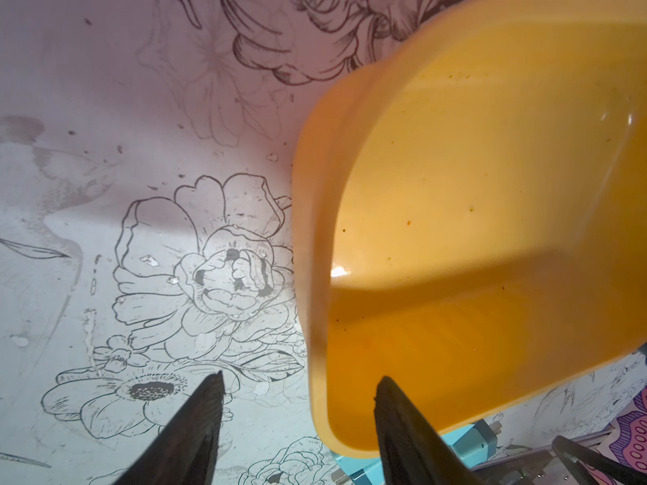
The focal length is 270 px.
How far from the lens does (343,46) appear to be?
0.111 metres

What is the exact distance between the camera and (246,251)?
0.134m

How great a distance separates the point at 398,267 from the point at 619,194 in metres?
0.172

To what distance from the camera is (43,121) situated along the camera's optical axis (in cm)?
8.5

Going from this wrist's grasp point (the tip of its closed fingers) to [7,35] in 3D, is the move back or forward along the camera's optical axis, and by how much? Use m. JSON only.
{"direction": "back", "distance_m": 0.021}

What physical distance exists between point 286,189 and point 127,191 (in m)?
0.066

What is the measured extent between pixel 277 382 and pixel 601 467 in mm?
256

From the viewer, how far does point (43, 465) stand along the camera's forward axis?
0.145 m

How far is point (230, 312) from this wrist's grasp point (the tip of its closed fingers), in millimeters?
68

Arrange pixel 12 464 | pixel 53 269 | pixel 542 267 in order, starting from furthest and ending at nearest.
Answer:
pixel 542 267 > pixel 12 464 > pixel 53 269

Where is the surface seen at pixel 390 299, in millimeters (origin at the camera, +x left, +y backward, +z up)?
(-42, -180, -34)

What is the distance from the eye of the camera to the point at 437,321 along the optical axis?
0.606 ft

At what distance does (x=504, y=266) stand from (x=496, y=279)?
0.010m

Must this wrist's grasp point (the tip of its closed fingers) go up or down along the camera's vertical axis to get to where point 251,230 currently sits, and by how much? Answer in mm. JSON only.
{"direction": "up", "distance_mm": 55}

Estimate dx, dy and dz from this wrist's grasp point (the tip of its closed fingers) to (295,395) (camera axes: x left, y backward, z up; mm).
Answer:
(13, -102, -54)

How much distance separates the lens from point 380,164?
0.139 metres

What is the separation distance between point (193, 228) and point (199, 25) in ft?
0.240

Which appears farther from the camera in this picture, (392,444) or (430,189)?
(430,189)

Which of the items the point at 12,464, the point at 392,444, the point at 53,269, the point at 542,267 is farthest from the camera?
the point at 542,267

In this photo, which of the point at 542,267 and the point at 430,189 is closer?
the point at 430,189

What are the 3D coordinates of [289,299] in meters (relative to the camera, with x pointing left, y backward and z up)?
(0.021, -0.157, -0.031)

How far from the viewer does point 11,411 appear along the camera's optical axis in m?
0.124

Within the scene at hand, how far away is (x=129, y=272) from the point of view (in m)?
0.117

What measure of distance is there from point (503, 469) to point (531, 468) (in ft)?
0.251

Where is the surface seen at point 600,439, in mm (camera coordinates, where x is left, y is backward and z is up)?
(-542, -590, -364)

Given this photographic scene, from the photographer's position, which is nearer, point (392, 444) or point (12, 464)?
point (392, 444)

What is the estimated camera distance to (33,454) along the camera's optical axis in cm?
13.9
